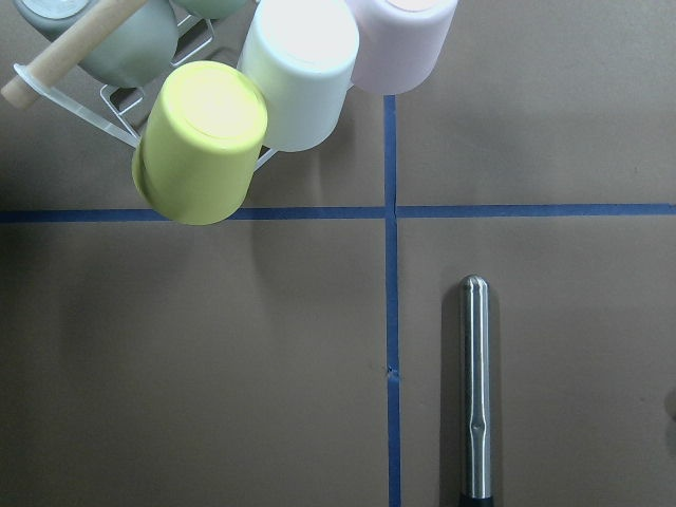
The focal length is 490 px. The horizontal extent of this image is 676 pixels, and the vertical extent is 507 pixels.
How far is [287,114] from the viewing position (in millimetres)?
286

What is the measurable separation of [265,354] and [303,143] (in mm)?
182

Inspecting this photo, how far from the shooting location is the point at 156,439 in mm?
405

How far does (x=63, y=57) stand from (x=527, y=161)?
0.34 metres

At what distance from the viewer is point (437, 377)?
15.96 inches

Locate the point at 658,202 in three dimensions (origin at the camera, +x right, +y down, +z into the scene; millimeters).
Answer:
(267, -45, 408)

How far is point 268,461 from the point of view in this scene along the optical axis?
1.327 ft

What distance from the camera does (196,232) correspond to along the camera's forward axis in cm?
40.9

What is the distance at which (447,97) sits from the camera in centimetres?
41.1

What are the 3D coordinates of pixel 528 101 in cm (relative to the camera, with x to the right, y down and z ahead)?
(15.9, -12.9, 41.0)

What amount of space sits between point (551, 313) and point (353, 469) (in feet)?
0.68

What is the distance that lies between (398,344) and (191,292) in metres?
0.18

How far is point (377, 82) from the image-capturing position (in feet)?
1.04

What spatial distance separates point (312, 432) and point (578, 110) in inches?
13.68

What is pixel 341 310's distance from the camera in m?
0.41

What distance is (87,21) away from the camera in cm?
24.0

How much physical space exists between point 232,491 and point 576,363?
0.30m

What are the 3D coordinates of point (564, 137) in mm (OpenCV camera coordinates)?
(189, -99, 410)
